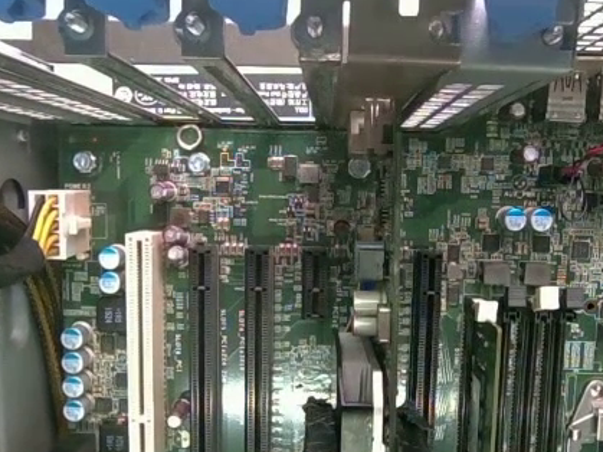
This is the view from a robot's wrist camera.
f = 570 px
Operator: In this picture, how far from the camera is point x=436, y=89?
Robot: About 11.8 cm.
Operator: Camera distance of point x=186, y=56?
Robot: Somewhere near 10.2 cm.
Operator: Relative to the camera, is point x=274, y=268 nearer than point x=416, y=23? (yes/no)
Robot: No
